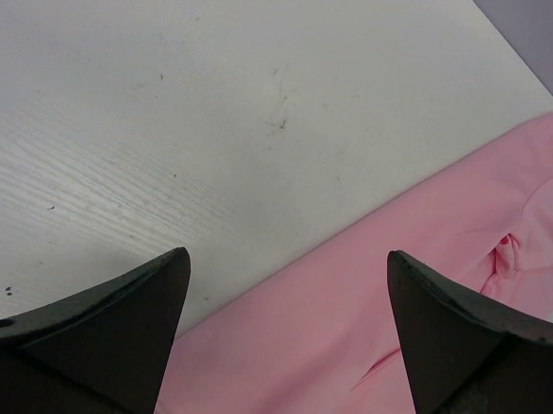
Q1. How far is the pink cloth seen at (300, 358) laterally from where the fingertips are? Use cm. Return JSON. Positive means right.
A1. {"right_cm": 0.4}

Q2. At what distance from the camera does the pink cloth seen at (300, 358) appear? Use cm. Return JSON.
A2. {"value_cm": 29.6}

